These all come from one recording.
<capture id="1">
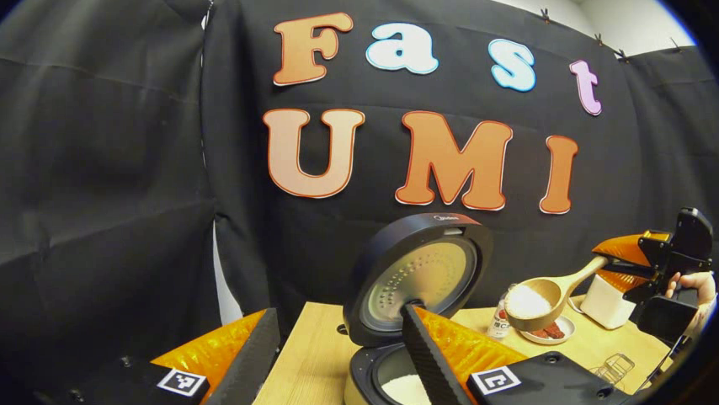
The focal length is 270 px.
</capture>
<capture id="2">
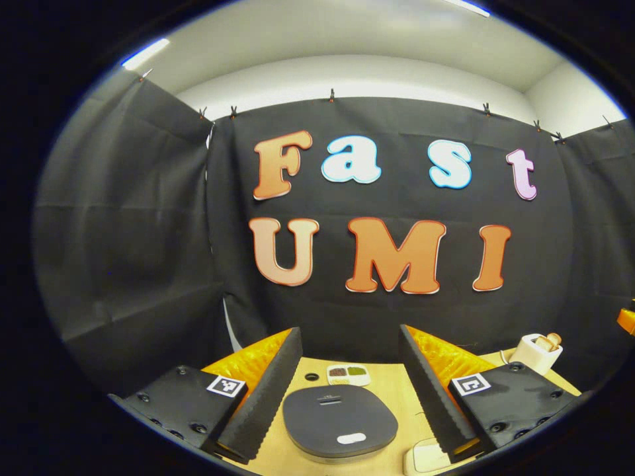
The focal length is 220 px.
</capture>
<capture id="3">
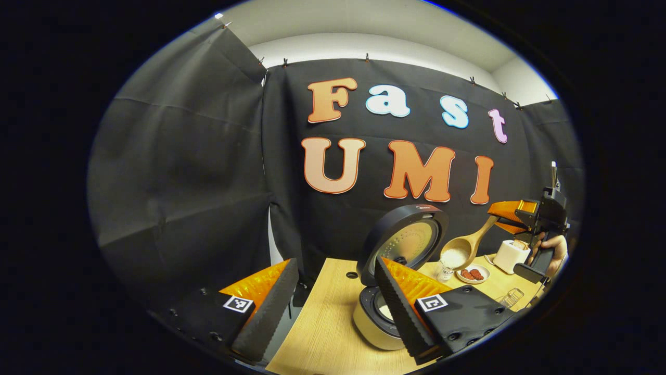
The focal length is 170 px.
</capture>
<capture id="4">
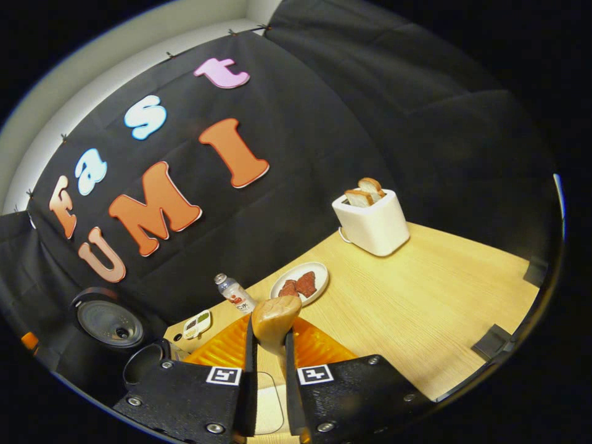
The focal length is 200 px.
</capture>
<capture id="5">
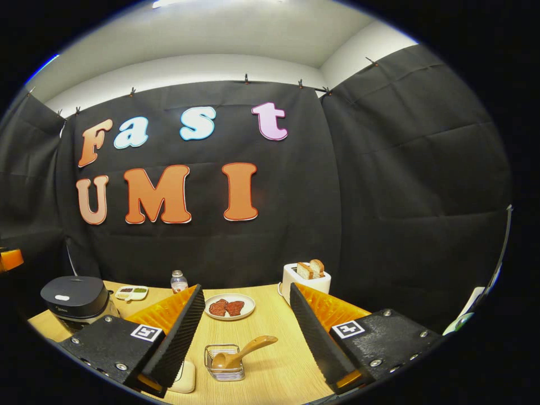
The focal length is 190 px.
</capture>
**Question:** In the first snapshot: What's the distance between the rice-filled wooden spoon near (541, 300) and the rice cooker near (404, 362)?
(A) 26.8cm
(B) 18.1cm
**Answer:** A

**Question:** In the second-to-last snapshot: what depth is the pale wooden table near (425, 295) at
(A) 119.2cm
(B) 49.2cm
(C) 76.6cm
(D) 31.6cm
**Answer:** D

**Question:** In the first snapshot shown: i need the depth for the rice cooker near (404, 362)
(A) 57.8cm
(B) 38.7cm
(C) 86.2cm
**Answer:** B

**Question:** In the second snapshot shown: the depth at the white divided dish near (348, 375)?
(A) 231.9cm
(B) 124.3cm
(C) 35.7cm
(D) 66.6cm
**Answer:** D

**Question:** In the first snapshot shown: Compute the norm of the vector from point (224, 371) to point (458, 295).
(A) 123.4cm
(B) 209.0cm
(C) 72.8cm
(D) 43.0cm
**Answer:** D

